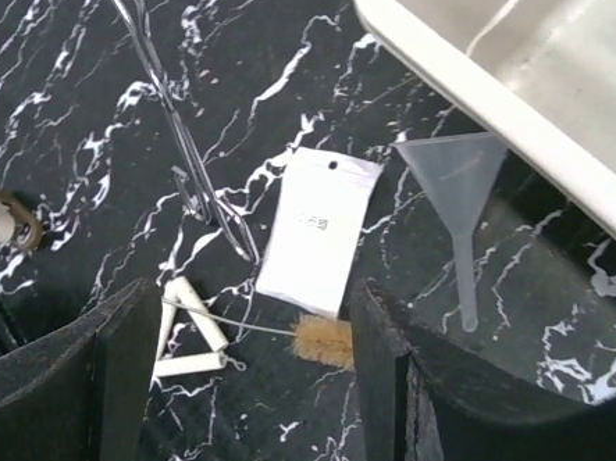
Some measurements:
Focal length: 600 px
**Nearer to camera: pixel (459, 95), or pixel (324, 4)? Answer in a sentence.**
That's pixel (459, 95).

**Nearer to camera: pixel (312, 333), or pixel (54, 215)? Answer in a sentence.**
That's pixel (312, 333).

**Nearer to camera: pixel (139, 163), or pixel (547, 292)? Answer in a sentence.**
That's pixel (547, 292).

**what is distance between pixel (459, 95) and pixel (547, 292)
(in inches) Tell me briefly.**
Best guess: 6.2 inches.

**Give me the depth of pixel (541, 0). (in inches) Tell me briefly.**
Maybe 11.9 inches.

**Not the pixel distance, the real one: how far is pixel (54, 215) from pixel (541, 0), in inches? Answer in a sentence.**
They're about 14.7 inches apart.

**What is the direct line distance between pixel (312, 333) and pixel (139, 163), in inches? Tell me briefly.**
Close to 7.3 inches.

